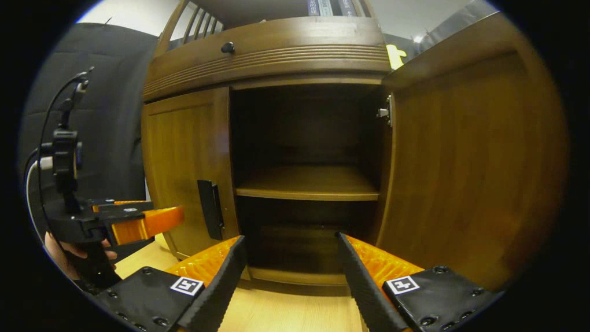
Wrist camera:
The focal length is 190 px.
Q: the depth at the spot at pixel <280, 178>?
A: about 43.0 cm
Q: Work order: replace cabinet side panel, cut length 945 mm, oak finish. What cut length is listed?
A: The listed cut length is 945 mm.
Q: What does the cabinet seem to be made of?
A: Wood
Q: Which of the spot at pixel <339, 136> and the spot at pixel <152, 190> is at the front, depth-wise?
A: the spot at pixel <152, 190>
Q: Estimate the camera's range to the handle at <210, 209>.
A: about 30.7 cm
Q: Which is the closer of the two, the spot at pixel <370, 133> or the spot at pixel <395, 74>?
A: the spot at pixel <395, 74>
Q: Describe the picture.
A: A fisheye view shows a brown cabinet with its right door open on empty shelves, with black and orange grippers in front of it.
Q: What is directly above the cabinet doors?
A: A drawer with a dark knob
